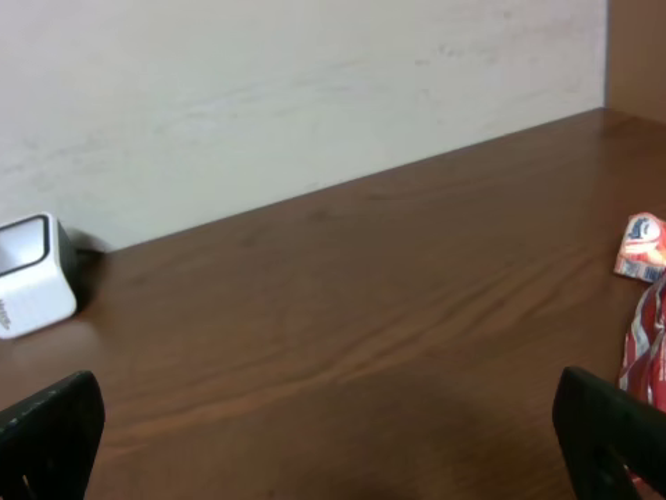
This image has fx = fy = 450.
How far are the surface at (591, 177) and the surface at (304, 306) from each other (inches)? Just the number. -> 13.7
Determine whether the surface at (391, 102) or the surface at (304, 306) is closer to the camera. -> surface at (304, 306)
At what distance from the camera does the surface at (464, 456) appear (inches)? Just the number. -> 10.2
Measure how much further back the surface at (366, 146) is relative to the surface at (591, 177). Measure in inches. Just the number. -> 4.7
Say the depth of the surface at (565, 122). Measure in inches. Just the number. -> 25.4
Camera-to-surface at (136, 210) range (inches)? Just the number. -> 23.0
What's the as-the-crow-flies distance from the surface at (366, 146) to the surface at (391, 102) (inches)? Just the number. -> 2.6
